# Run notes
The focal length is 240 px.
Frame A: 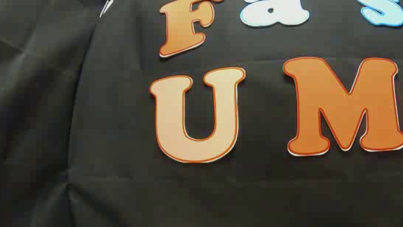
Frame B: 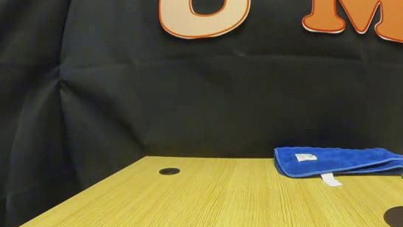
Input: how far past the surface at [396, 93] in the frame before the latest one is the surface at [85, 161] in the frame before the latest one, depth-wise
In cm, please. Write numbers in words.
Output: Twenty-one centimetres
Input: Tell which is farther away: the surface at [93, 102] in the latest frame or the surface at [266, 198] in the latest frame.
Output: The surface at [93, 102] in the latest frame
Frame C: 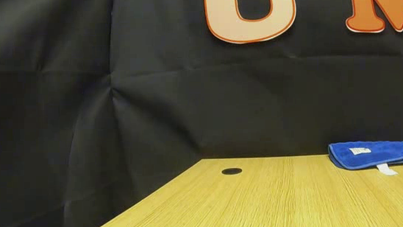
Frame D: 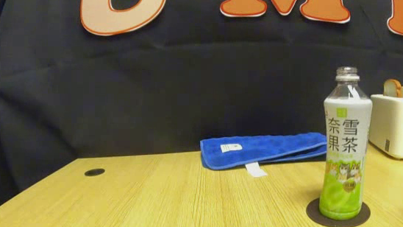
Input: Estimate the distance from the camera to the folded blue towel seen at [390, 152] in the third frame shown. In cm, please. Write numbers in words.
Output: Forty-seven centimetres
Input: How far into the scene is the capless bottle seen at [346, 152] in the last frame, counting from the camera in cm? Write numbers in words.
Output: Twenty-four centimetres
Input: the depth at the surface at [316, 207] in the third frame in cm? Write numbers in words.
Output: Thirty-five centimetres
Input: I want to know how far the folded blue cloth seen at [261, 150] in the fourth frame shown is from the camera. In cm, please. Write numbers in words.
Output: Fifty-five centimetres
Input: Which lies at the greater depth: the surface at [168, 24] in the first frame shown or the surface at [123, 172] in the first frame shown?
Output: The surface at [168, 24] in the first frame shown
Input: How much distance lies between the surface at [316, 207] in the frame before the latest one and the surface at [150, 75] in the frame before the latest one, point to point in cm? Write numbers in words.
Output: Sixty-two centimetres
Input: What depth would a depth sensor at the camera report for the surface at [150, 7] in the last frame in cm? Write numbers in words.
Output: Fifty-eight centimetres
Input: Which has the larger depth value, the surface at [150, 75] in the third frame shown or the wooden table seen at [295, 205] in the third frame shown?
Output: The surface at [150, 75] in the third frame shown
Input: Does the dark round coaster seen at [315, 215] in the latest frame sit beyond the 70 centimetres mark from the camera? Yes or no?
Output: No
